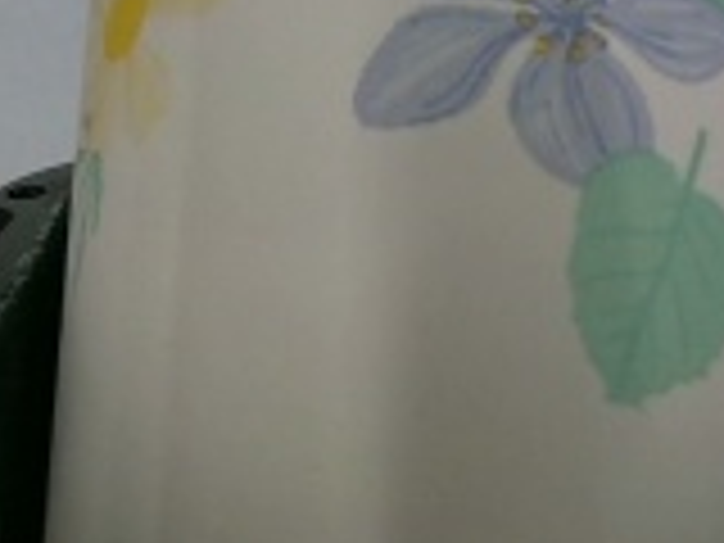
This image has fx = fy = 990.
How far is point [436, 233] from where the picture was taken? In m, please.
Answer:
roughly 0.063 metres
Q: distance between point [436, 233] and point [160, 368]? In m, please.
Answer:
roughly 0.021 metres
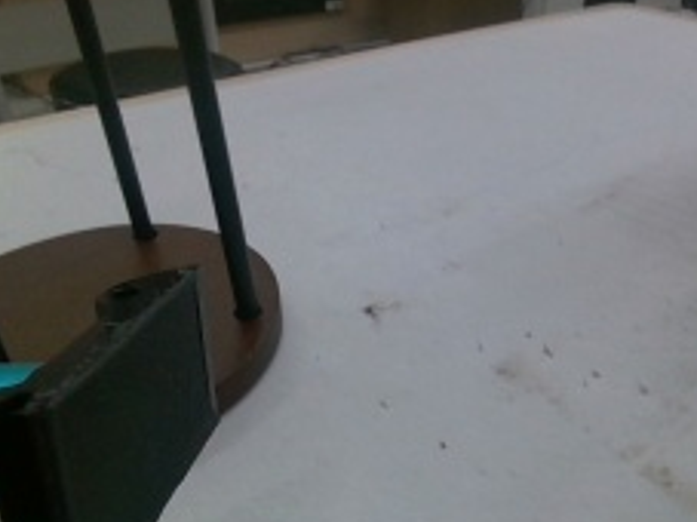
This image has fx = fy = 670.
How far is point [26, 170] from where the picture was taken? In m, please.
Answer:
roughly 0.323 metres
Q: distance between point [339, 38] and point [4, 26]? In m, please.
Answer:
roughly 1.470 metres
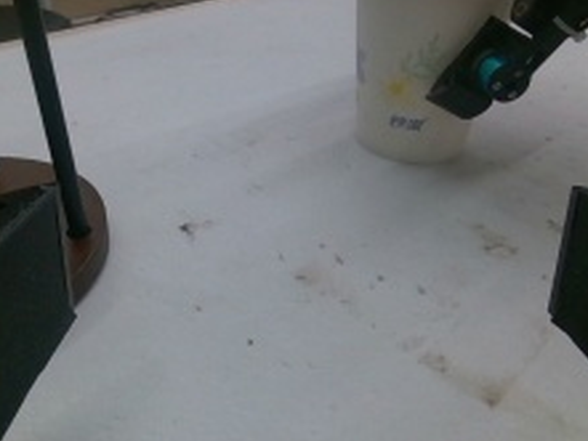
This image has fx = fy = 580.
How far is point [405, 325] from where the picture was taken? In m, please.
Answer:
roughly 0.183 metres
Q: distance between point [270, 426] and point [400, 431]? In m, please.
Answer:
roughly 0.034 metres
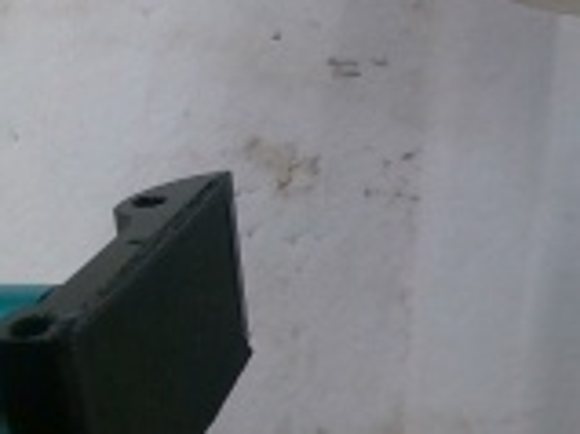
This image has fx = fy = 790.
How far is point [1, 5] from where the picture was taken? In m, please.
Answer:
roughly 0.243 metres
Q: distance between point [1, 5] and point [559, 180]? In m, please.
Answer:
roughly 0.162 metres
